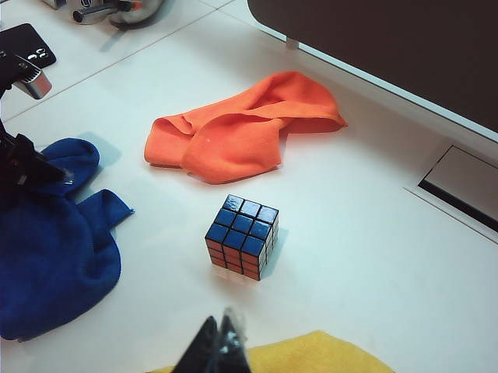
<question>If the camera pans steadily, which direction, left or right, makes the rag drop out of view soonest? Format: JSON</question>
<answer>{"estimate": "right"}</answer>
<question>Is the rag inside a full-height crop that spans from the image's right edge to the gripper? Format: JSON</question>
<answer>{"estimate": "no"}</answer>
